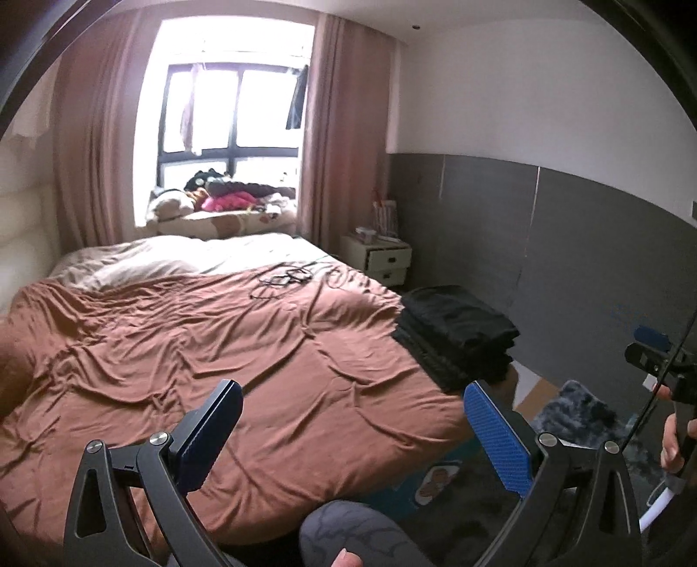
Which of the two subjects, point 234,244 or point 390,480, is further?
point 234,244

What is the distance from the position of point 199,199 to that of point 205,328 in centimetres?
151.4

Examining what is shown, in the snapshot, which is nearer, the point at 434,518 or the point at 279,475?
the point at 279,475

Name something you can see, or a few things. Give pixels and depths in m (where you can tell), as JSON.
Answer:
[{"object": "white nightstand", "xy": [381, 261], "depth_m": 1.856}, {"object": "dark fluffy rug", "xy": [579, 410]}, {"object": "brown cover", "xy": [217, 349], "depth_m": 0.663}]

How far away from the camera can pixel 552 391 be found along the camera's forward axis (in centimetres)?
112.4

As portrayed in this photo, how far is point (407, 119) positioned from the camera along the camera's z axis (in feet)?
5.667

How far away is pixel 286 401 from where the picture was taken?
532 millimetres

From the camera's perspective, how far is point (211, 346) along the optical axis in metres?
0.669

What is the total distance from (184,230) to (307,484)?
5.472 feet

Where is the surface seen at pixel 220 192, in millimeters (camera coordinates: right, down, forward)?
(-953, -804, 1708)

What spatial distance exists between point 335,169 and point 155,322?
1.542 metres

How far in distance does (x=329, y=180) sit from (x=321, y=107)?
0.546 metres

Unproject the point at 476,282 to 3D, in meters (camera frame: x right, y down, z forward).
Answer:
(0.812, -0.120, 1.575)

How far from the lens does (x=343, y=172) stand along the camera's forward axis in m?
1.792

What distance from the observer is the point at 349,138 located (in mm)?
1685

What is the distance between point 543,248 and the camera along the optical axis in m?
1.153

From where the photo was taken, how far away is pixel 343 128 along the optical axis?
1619 mm

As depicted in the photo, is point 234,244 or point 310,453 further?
point 234,244
